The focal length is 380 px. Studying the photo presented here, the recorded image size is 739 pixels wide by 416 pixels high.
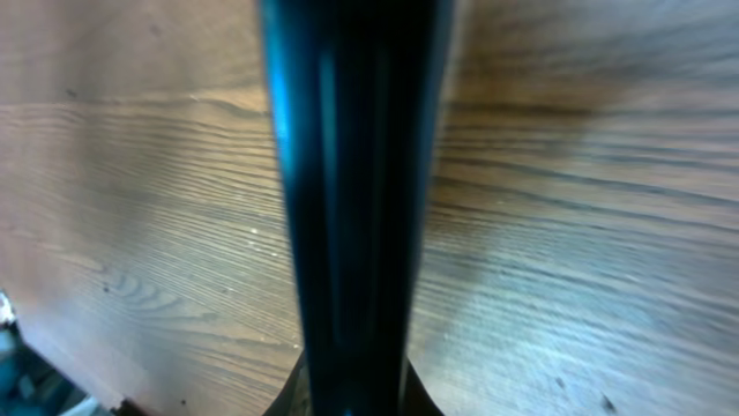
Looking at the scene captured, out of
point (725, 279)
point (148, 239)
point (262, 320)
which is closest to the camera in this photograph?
point (725, 279)

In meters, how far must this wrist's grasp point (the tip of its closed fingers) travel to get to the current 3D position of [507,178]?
0.09

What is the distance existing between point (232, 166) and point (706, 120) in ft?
0.70

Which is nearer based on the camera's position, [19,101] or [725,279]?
[725,279]

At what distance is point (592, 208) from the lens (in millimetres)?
129

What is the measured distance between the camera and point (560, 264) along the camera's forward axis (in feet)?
0.46

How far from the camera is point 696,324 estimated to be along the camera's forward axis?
0.12 m

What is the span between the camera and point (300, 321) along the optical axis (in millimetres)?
231

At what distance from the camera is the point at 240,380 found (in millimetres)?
299

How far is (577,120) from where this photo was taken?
4.88 inches

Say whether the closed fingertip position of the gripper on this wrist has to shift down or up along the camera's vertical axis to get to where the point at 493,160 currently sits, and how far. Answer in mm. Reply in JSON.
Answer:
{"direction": "up", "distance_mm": 52}

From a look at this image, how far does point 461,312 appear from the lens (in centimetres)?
17.0

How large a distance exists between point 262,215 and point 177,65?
10.6 centimetres

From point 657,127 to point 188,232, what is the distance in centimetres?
27.5

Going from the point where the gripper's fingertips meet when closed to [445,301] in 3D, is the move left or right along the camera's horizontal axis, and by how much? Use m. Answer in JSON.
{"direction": "right", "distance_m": 0.037}

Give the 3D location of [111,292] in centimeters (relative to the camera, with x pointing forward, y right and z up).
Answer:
(39.4, -27.0, -9.2)

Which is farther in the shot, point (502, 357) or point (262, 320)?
point (262, 320)

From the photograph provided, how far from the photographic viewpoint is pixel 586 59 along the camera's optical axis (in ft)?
0.39

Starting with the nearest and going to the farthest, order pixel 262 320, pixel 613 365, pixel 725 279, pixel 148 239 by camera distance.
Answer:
pixel 725 279, pixel 613 365, pixel 262 320, pixel 148 239

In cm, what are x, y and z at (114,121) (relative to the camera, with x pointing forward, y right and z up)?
(28.6, -19.4, 6.5)

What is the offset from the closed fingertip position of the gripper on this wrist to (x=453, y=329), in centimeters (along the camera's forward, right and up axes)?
(8.0, 4.1, -2.3)

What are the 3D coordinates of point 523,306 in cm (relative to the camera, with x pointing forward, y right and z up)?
(15.3, 6.5, -4.1)

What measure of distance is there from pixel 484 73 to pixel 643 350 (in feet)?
0.38

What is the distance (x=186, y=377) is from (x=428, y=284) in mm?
297

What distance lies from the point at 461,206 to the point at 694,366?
95 millimetres

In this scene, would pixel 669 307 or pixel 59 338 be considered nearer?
pixel 669 307

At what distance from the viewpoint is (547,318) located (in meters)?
0.15
